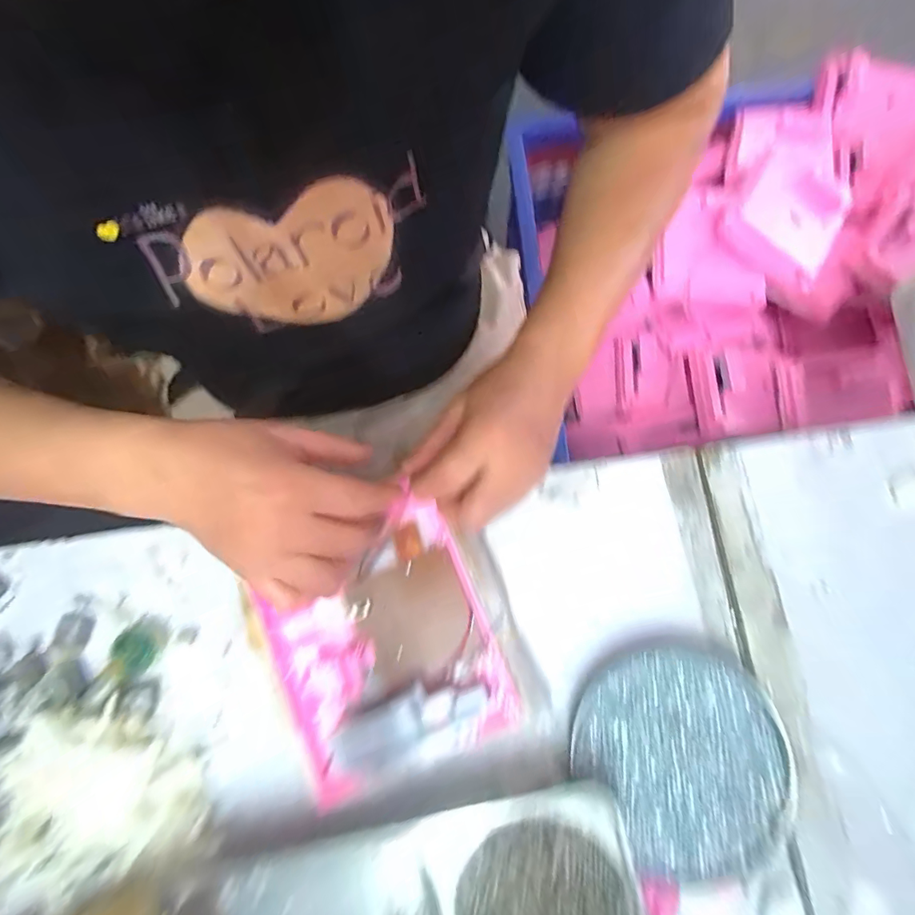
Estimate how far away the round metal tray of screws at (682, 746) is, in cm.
29.6
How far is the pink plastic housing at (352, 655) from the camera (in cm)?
28.8
